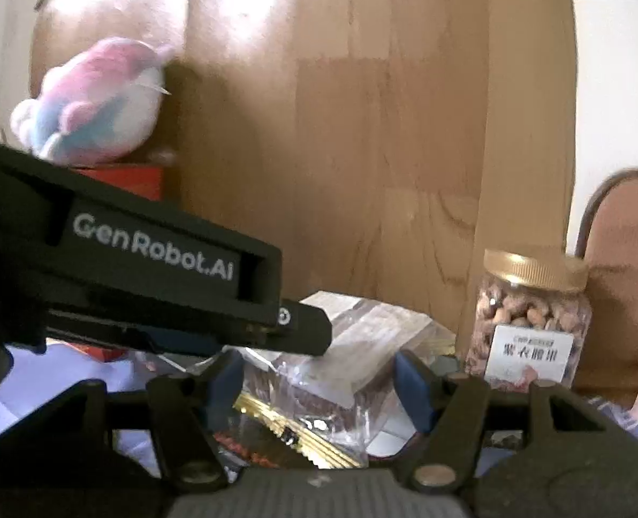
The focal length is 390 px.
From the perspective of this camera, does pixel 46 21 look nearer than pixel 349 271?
No

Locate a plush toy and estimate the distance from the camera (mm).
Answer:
(97, 101), 303 mm

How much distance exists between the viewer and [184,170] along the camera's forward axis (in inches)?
16.74

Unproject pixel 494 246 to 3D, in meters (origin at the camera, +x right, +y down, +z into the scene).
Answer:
(0.161, -0.011, 0.342)

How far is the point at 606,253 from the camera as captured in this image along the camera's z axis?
293 mm

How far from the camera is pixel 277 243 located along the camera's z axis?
41.0 cm

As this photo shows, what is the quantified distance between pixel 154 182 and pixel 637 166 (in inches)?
19.09

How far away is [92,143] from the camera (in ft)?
1.057

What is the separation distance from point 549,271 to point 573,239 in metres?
0.095

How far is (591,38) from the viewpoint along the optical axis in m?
0.263

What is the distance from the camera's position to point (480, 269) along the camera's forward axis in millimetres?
351

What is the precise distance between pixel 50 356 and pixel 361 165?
0.365 metres

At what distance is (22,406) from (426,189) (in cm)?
40.8

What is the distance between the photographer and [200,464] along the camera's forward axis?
0.190 ft

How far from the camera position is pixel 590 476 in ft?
0.151

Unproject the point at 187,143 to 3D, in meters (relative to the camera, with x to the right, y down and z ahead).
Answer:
(-0.148, -0.130, 0.417)

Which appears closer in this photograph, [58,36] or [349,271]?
[349,271]

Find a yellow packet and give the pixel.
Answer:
(295, 428)
